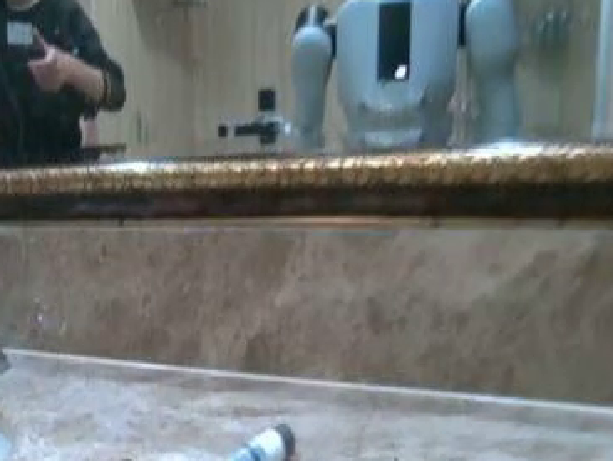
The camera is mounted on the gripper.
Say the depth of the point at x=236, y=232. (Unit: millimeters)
591
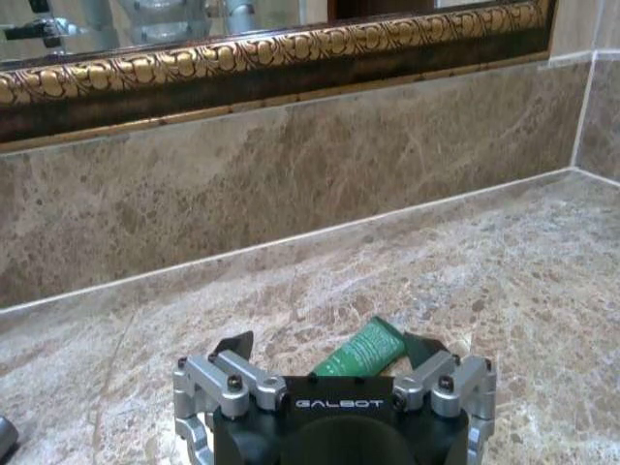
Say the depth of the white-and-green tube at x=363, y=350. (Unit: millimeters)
231
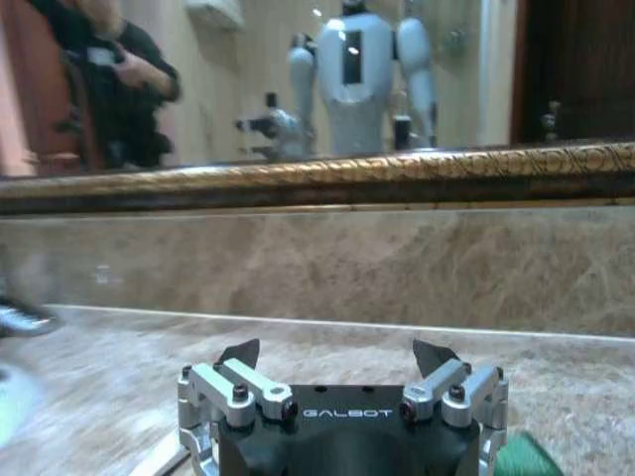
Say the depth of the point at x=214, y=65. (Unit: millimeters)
2430
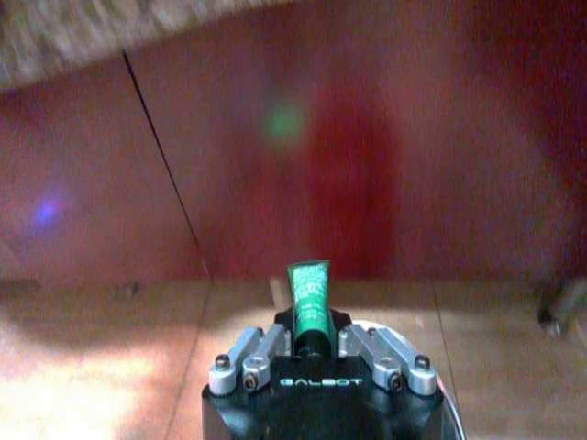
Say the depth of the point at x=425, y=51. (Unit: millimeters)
344
